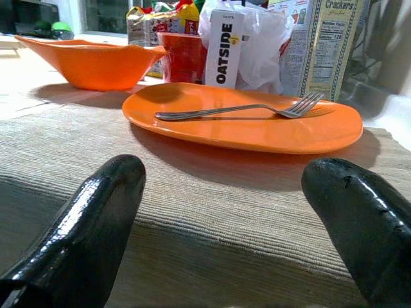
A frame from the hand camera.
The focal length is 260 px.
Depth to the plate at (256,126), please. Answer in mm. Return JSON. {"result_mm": 244}
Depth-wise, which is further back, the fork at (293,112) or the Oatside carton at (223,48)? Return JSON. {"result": "Oatside carton"}
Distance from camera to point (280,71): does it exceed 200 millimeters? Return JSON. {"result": true}
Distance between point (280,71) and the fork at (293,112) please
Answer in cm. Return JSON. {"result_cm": 16.1}
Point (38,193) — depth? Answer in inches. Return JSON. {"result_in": 5.0}
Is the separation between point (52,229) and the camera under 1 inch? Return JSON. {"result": false}
